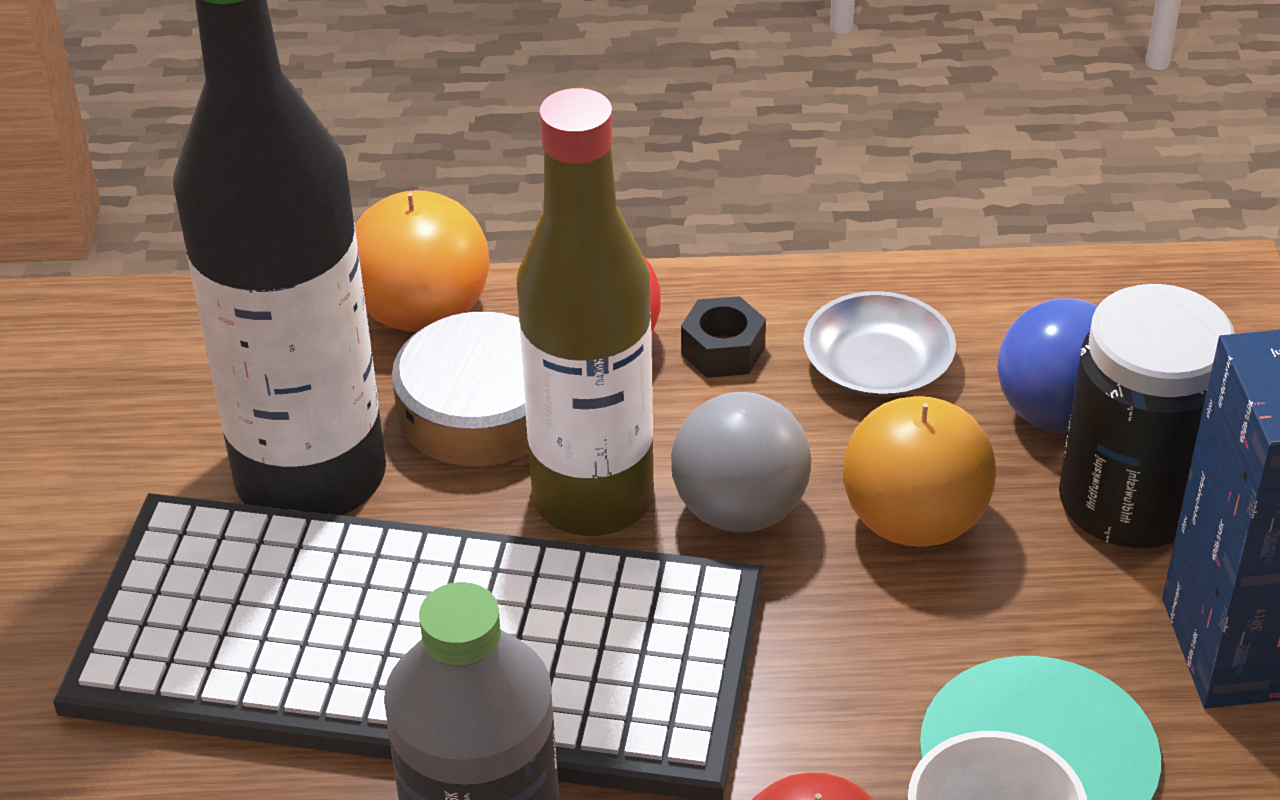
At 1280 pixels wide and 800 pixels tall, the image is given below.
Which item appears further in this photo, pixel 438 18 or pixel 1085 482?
pixel 438 18

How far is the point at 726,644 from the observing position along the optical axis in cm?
101.4

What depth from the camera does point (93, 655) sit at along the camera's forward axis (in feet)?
3.331

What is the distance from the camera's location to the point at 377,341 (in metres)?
1.189

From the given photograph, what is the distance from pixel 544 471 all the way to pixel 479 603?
0.734 ft

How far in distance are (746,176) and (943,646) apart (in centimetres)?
155.3

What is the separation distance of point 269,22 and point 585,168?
0.474 feet

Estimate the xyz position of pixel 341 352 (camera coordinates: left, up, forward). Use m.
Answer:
(0.137, 0.022, 1.035)

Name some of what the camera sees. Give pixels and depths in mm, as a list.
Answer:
- bottle (470, 707): 852 mm
- can (463, 390): 1110 mm

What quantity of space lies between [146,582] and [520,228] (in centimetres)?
146.5

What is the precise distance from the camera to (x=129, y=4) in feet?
9.225

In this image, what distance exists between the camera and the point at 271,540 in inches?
41.90

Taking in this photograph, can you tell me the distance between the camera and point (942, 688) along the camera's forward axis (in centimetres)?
101.0

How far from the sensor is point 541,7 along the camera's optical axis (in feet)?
9.159

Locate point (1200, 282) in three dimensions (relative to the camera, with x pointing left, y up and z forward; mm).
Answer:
(-301, 63, 1212)

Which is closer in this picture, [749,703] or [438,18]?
[749,703]

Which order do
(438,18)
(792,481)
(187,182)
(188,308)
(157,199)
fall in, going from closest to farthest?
(187,182), (792,481), (188,308), (157,199), (438,18)

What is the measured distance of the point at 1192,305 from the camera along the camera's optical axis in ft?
3.366
